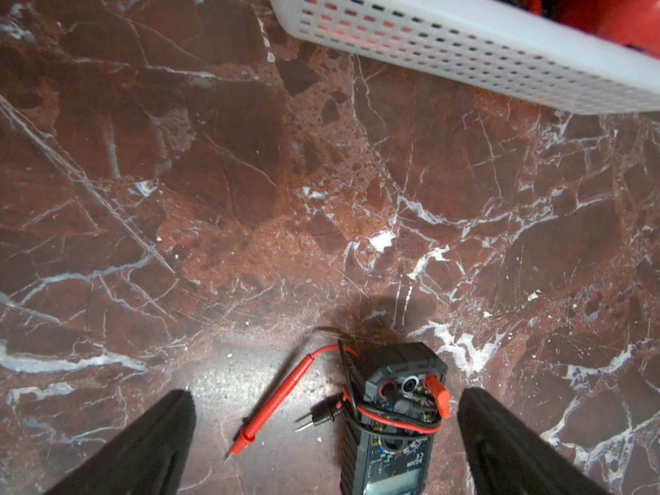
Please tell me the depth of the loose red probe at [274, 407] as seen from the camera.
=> 20.0 centimeters
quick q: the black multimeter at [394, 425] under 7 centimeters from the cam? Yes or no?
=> No
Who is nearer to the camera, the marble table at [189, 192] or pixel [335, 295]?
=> The marble table at [189, 192]
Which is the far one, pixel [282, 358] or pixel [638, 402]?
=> Pixel [638, 402]
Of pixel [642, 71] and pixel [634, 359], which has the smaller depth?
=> Pixel [642, 71]
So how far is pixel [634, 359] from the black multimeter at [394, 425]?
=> 30.6 centimeters
